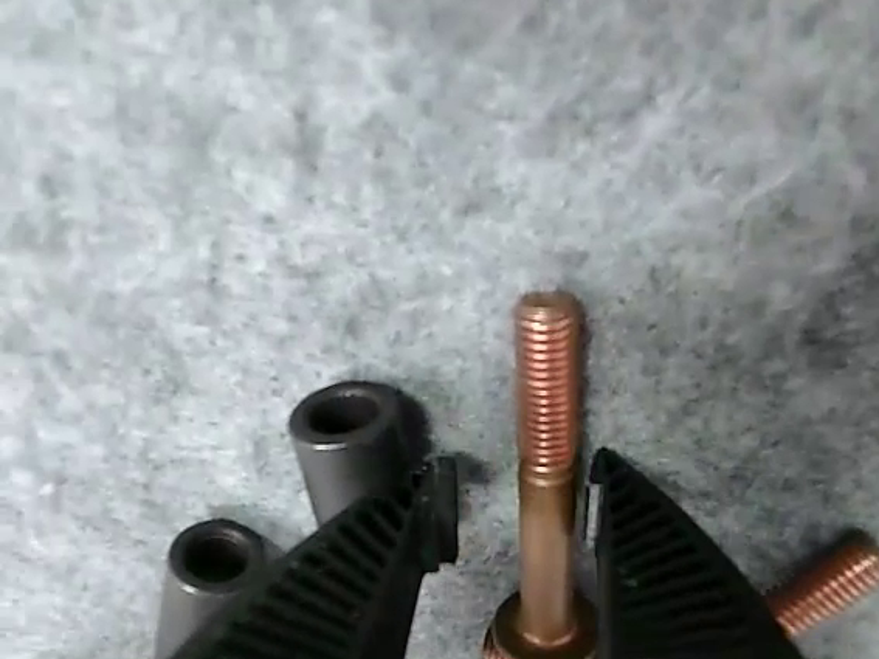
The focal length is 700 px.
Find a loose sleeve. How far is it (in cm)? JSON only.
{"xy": [349, 442], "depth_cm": 11.2}
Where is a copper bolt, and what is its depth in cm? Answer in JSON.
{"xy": [546, 450], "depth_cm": 11.6}
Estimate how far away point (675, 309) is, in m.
0.104
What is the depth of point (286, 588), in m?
0.094
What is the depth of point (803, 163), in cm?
9.0
